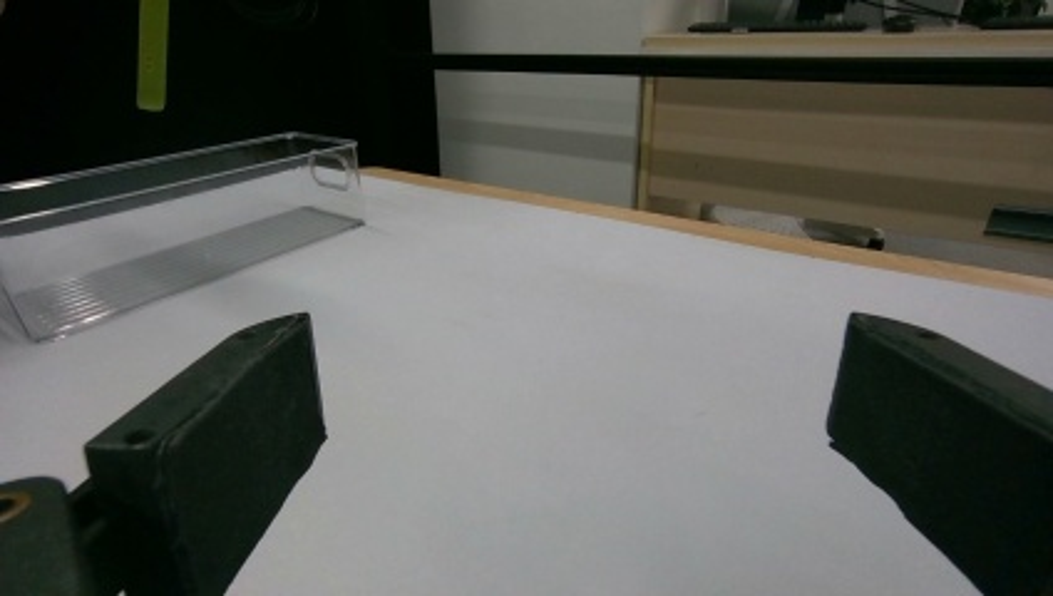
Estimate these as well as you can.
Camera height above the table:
15.9 centimeters.
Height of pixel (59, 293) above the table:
2.5 centimeters.
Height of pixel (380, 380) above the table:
0.0 centimeters.
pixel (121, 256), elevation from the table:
3.7 centimeters.
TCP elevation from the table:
10.3 centimeters.
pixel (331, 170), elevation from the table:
5.8 centimeters.
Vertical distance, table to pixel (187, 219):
4.9 centimeters.
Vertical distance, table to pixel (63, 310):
1.5 centimeters.
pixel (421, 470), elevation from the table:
0.0 centimeters.
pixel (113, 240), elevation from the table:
4.9 centimeters.
